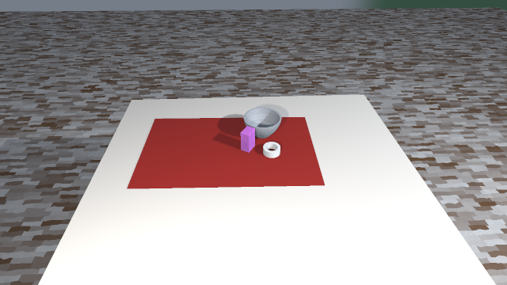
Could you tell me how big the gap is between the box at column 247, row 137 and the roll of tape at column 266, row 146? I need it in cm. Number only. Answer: 3.1
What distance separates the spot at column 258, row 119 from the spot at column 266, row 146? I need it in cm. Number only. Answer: 12.0
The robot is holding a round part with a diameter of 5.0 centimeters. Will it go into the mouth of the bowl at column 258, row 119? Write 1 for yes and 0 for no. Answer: 1
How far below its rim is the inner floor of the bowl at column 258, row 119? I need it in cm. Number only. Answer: 5.7
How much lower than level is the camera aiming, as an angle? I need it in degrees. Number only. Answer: 39
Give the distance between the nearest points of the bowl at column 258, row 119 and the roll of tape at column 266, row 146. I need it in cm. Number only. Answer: 2.3
